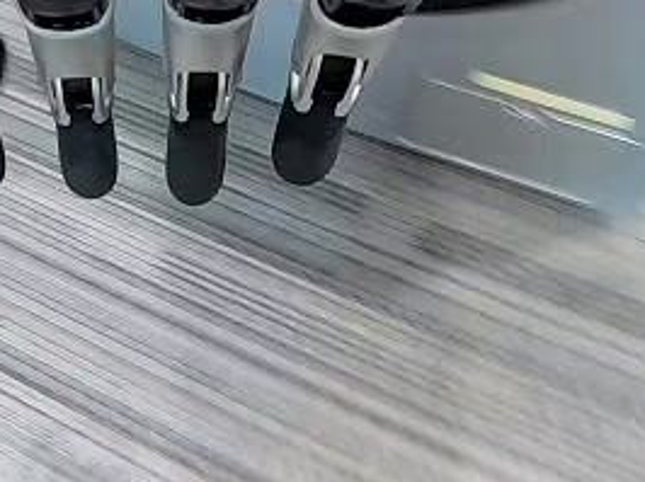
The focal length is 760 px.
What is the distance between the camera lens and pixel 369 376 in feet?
1.911

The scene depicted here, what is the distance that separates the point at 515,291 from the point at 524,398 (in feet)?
0.259

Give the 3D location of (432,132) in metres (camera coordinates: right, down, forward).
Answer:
(0.076, -0.077, 0.622)

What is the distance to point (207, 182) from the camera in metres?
0.204

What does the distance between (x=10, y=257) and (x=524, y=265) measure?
1.299ft

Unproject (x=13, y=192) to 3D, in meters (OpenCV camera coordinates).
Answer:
(-0.254, -0.044, 0.613)

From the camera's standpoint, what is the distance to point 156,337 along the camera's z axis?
0.578 meters

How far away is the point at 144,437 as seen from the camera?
1.817ft

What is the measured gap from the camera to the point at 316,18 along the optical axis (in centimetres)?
14.3

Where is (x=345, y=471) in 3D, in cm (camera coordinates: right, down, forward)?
(1.9, 16.8, 55.9)

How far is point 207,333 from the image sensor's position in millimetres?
583

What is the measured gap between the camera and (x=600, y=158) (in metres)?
0.587

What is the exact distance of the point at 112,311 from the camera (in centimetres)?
58.3

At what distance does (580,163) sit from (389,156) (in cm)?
12.9

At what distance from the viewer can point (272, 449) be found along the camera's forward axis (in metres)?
0.559

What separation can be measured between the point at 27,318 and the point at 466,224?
0.346m
